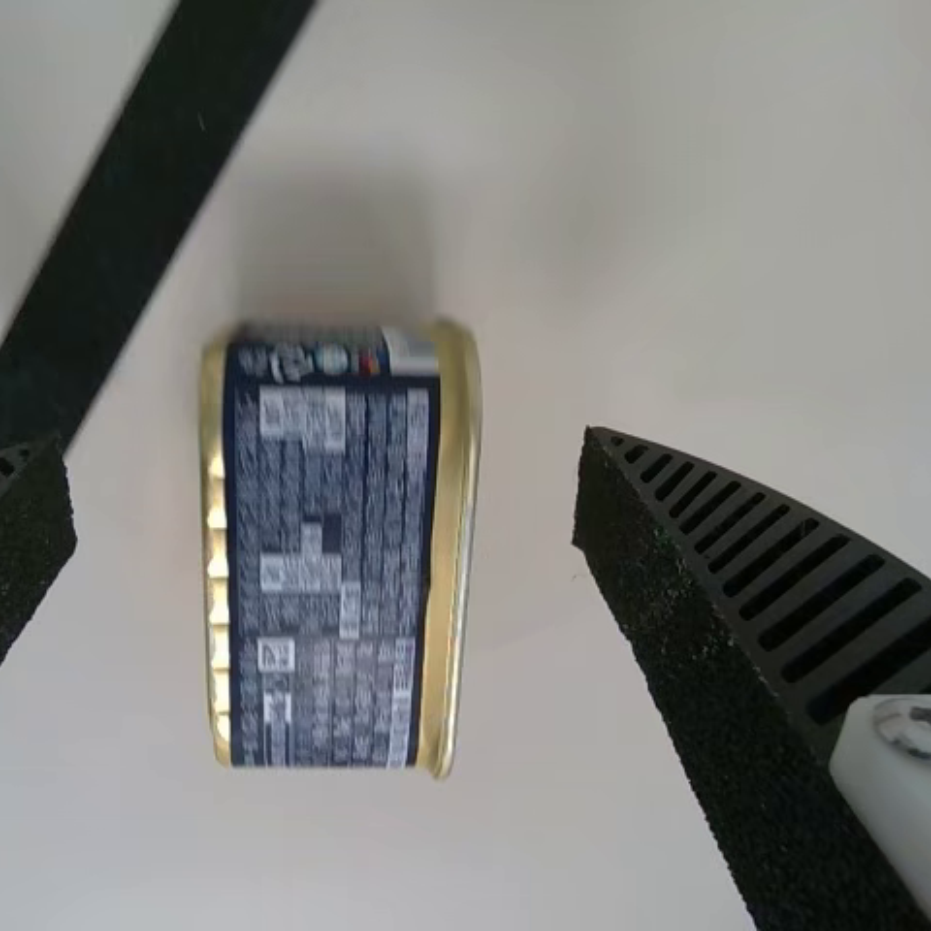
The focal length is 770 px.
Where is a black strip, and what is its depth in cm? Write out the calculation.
Position in the image: (220, 49)
Edge pixels: (74, 202), (171, 256)
Apparent span = √((171 − 74)² + (256 − 202)²) = 111 px
Actual span ≈ 2.1 cm
Depth = focal length × actual span / apparent span = 770 × 2.1 / 111 = 14.6 cm
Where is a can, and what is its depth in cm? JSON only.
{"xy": [340, 435], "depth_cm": 13.4}
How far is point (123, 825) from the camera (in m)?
0.20
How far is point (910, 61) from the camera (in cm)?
16.0
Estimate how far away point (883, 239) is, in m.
0.17
